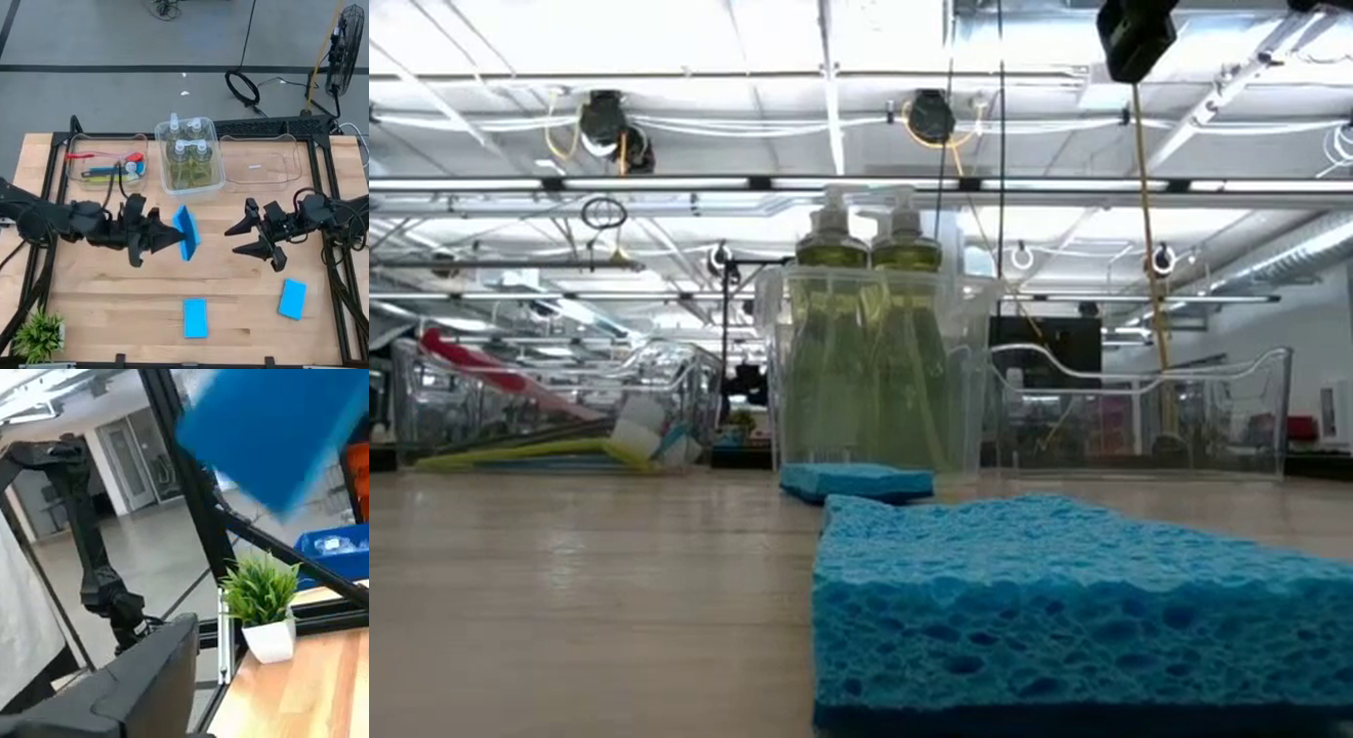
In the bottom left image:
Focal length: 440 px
Is the held sponge at <307, 389> more than 0.7 feet from where the picture was taken?
Answer:
no
I'd like to know the distance between pixel <355, 585> and the held sponge at <307, 389>.
Answer:
1.7 feet
What depth does the camera see pixel <355, 585> at?
Answer:
2.0 feet
How far does the camera sit from pixel <111, 692>?
Answer:
0.2 feet
